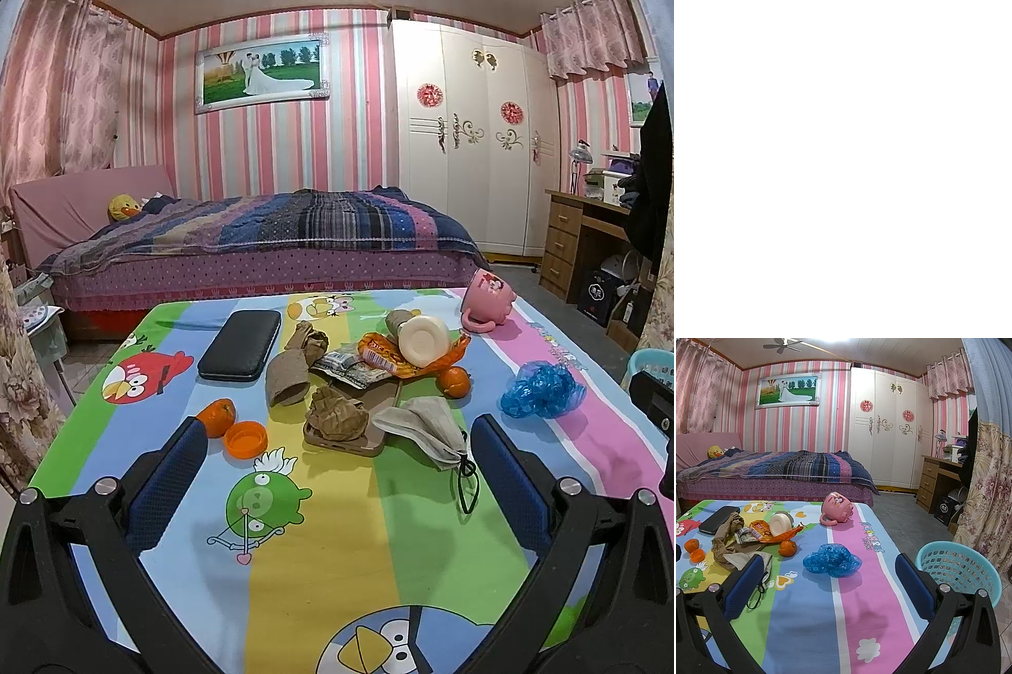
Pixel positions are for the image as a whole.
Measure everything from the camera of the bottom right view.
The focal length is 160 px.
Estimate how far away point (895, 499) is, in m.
2.258
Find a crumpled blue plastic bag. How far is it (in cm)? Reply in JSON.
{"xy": [832, 563], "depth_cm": 26.2}
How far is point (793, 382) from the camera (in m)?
2.412
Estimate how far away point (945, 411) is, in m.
1.777
